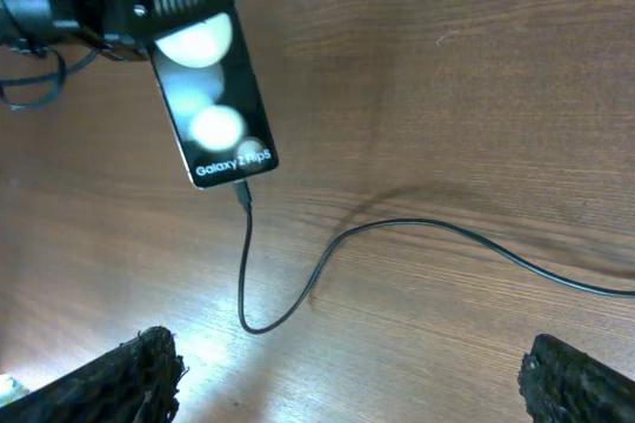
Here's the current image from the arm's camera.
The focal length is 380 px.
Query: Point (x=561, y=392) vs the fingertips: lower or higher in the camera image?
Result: lower
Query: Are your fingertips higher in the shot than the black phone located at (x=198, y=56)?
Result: no
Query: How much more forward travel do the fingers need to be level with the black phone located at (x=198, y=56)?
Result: 8.3 inches
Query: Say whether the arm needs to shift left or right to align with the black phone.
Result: left
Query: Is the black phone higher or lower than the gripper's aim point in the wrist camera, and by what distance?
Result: up by 2.3 inches
